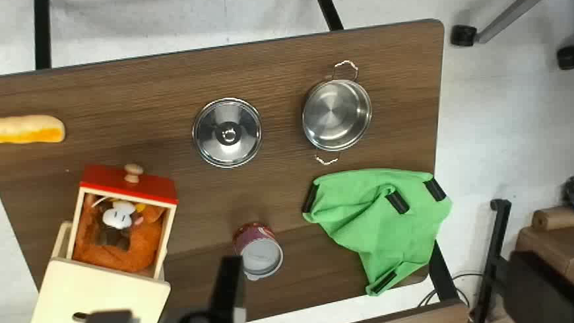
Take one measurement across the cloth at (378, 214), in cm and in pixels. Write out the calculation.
Actual span ≈ 17.9 cm
Edges: (342, 245), (428, 173)
Span in pixels = sqrt((428 - 342)^2 + (245 - 173)^2) = 112 px
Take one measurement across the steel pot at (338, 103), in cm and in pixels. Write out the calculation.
Actual span ≈ 10.2 cm
Edges: (312, 88), (360, 137)
Span in pixels = sqrt((360 - 312)^2 + (137 - 88)^2) = 69 px
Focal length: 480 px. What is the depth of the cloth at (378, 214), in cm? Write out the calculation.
Distance from the camera = focal length * actual span / span in pixels = 480 * 17.9 / 112 = 76.7 cm
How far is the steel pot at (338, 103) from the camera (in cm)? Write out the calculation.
Distance from the camera = focal length * actual span / span in pixels = 480 * 10.2 / 69 = 71.0 cm
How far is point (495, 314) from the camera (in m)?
1.756
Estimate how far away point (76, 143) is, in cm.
63.3
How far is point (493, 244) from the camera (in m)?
1.729
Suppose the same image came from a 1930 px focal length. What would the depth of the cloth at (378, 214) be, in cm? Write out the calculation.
Distance from the camera = focal length * actual span / span in pixels = 1930 * 17.9 / 112 = 308.5 cm
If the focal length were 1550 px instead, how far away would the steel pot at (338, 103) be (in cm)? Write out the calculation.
Distance from the camera = focal length * actual span / span in pixels = 1550 * 10.2 / 69 = 229.1 cm
